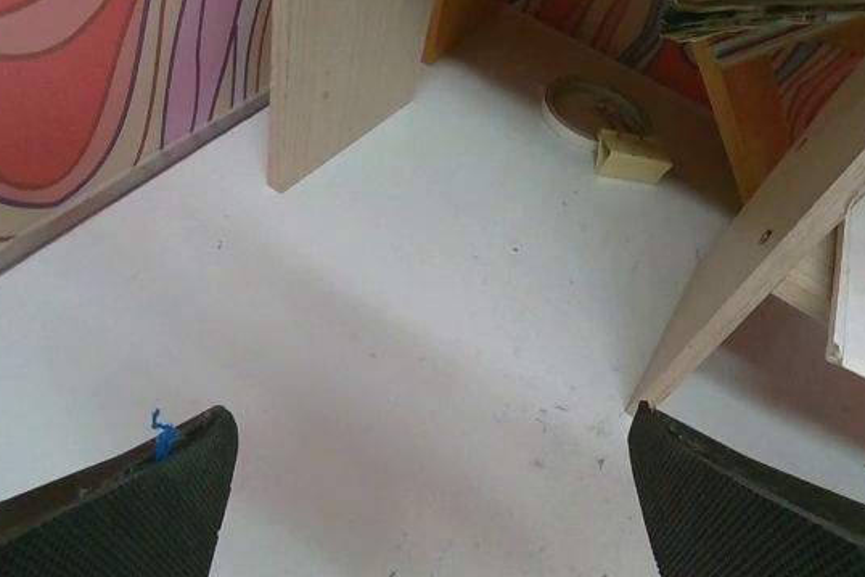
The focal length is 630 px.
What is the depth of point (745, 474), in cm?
9.9
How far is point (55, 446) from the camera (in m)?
0.270
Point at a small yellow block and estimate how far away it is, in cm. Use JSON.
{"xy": [626, 156], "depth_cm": 46.2}
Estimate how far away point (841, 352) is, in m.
0.216
